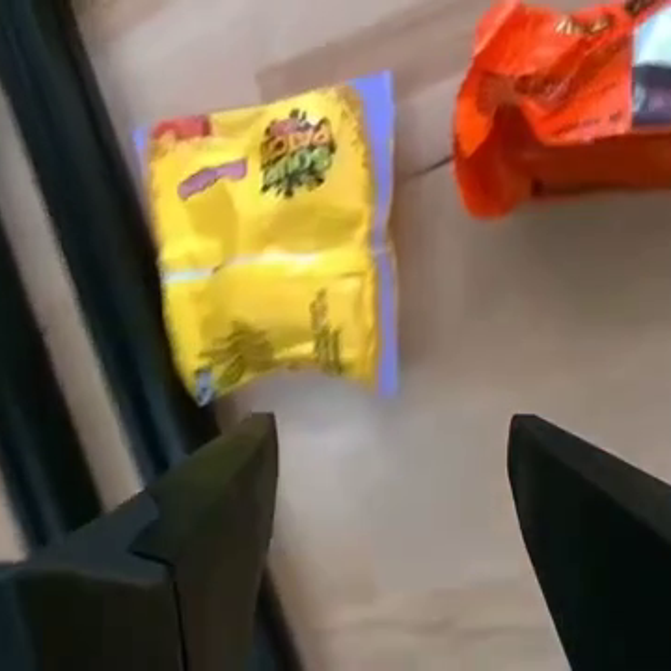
1. If the hand sits mid-frame, which side of it, left or right, has less room to spare because of the orange packet at [647, 84]? Return JSON.
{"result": "right"}
2. Scanning the photo from the right edge inward, does the yellow packet at [276, 235] show up earlier than the orange packet at [647, 84]? Return JSON.
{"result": "no"}
